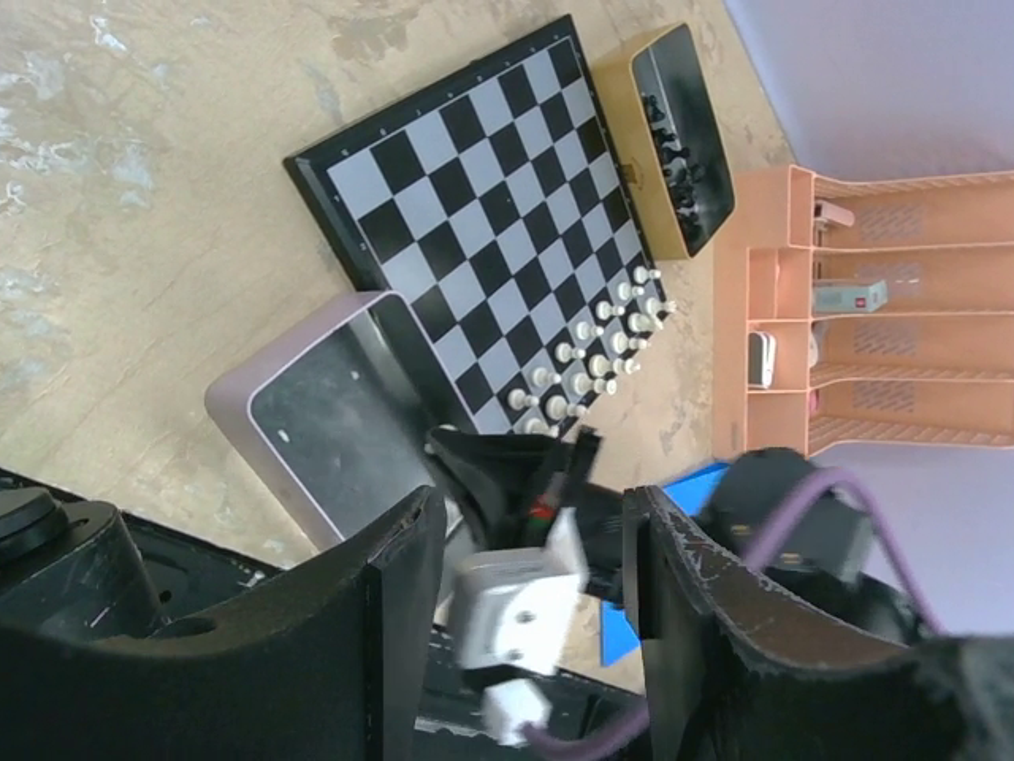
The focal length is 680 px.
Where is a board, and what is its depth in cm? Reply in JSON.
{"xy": [463, 189], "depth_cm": 46.8}
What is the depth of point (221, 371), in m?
0.372
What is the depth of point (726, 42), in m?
0.760
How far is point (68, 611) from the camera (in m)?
0.208
